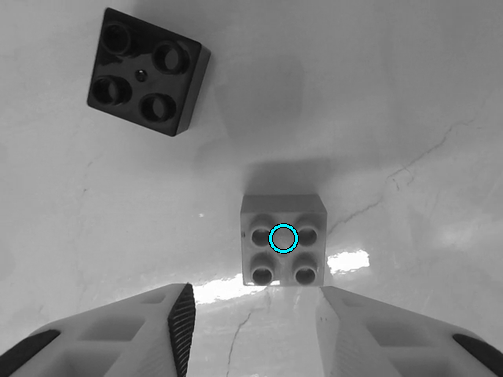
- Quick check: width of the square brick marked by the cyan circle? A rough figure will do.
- Probably around 3 cm.
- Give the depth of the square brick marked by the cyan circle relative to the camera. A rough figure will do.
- Roughly 11 cm.
